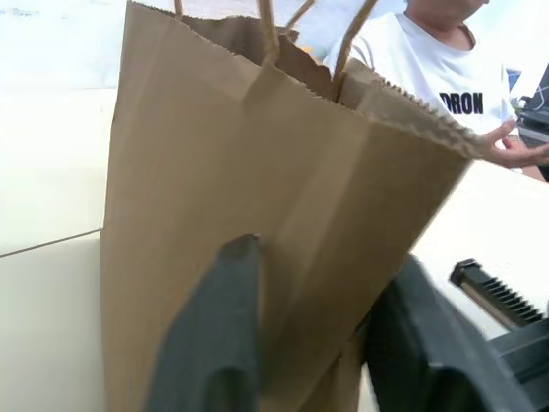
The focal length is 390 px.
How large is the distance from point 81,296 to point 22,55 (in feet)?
1.706

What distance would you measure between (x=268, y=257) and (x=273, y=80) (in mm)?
40

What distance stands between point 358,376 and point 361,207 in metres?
0.035

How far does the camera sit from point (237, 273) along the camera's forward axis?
0.233 ft

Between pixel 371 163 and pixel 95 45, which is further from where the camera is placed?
pixel 95 45

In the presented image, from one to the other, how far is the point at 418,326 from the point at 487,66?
1052 mm

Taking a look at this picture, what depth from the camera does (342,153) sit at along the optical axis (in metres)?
0.067

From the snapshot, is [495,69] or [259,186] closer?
[259,186]

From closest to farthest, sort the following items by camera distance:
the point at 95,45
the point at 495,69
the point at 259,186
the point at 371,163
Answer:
the point at 371,163, the point at 259,186, the point at 95,45, the point at 495,69

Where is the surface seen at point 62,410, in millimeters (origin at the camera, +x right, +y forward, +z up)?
(-99, 176, -96)

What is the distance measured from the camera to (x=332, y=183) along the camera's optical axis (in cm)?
6.8

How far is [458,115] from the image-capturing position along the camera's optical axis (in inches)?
36.51

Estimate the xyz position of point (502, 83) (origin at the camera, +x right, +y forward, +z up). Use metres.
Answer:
(0.538, 0.956, 0.290)

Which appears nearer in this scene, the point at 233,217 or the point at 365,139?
the point at 365,139

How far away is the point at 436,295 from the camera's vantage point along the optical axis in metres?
0.068

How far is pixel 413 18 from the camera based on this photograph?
35.27 inches

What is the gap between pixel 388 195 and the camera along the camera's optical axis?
2.50 inches

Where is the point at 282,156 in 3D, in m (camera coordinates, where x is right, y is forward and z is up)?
(0.002, 0.083, 0.010)

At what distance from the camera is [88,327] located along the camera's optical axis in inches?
8.71

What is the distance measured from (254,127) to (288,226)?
1.10 inches

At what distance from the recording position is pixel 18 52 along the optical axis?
0.582 meters

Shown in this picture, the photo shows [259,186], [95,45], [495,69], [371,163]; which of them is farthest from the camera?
[495,69]

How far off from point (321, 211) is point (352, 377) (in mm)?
34
